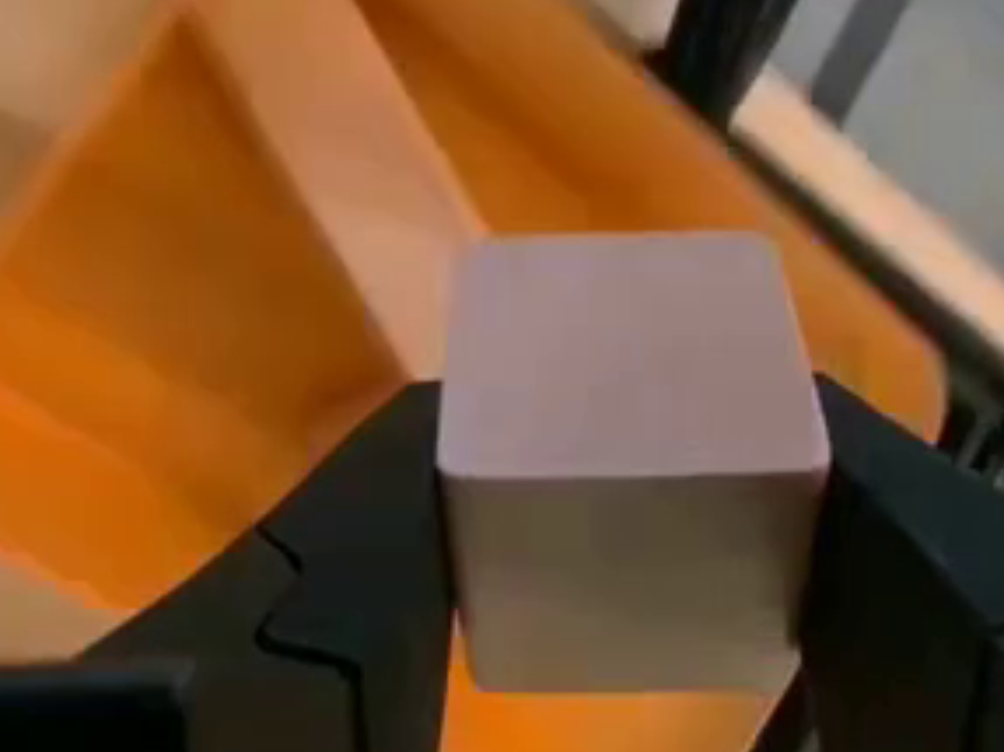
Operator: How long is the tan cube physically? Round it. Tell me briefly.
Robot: Approximately 4 cm.
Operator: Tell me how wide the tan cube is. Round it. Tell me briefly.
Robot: 3 cm
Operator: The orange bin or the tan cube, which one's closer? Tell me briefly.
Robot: Pretty sure it's the tan cube.
